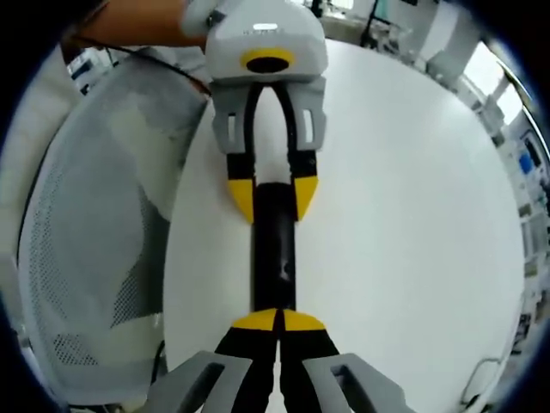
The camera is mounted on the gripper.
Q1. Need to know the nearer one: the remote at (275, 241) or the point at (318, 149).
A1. point at (318, 149)

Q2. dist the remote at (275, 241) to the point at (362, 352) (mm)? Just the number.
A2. 157

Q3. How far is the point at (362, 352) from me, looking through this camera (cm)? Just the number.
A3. 14

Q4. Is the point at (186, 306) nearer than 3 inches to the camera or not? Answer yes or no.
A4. no

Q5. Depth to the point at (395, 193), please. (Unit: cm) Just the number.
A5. 20

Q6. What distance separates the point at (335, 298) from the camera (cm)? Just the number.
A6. 16

